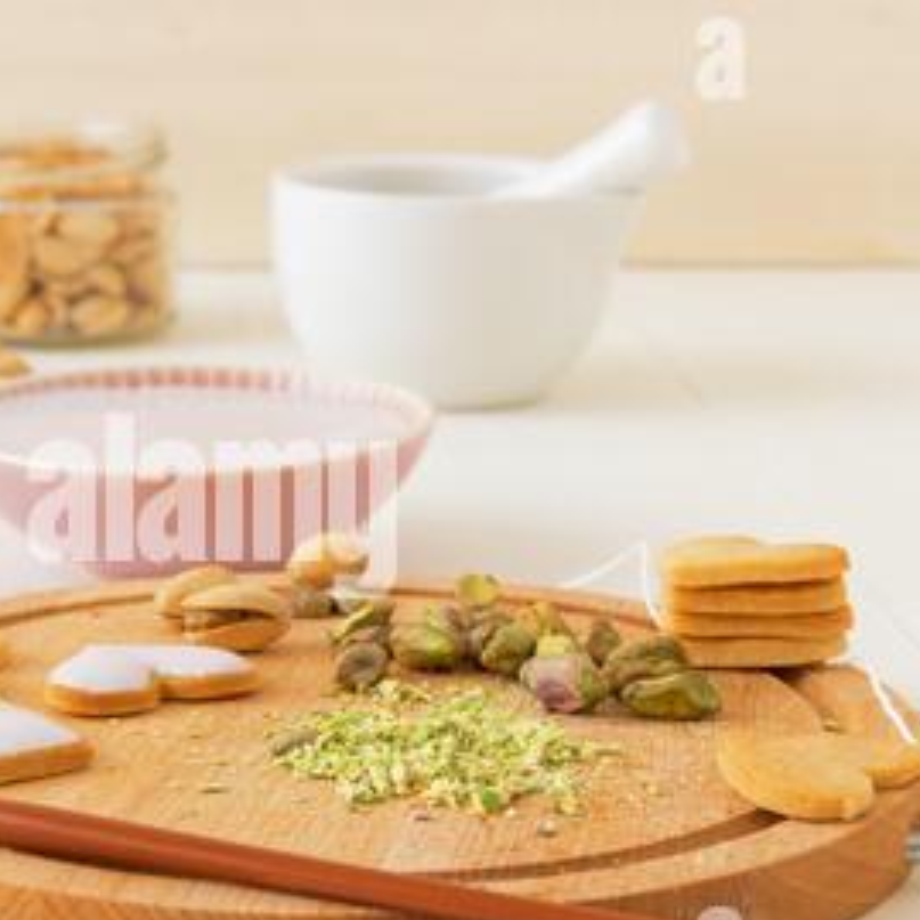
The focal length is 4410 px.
Input: Checking: how far is the pink ceramic bowl from my camera right now in cm? Just the number.
Output: 117.3
Input: how far apart the pink ceramic bowl at (182, 463) and the surface at (367, 778)
Report lengths in cm. Just the number.
Output: 21.9
Input: From the camera, how far is the white pestle in cm? Just the number.
Output: 141.0
Input: Estimate how far from the lens the surface at (781, 159) is. Report lengths in cm. Just the number.
Output: 170.9
Input: Could you estimate how far the pastry brush is from the camera in cm? Just the number.
Output: 91.4
Input: Tell me the distance from the viewpoint to the surface at (367, 778). Report lengths in cm. Just the number.
Output: 97.1
Input: Estimate depth: the surface at (244, 504). Report lengths in cm. Just the number.
Output: 117.1
Input: the depth at the surface at (295, 271) in cm? Just the number.
Output: 144.2
